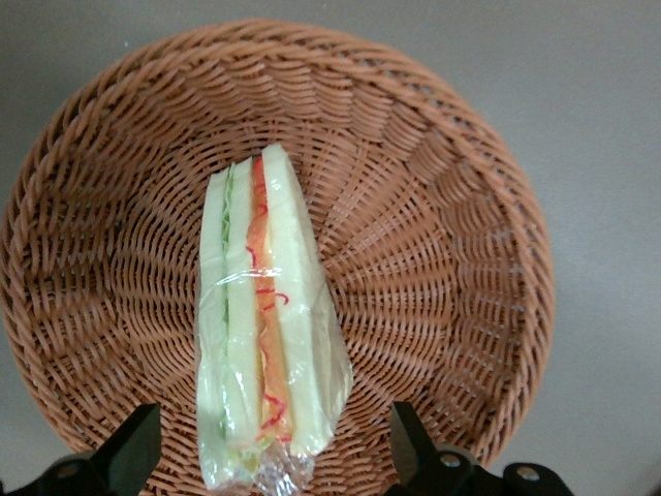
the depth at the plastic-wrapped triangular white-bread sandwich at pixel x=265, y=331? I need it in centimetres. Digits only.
16.0
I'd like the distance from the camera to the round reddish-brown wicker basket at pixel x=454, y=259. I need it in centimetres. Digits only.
24.0
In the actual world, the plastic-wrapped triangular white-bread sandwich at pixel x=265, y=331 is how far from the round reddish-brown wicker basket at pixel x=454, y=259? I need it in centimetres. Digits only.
13.1
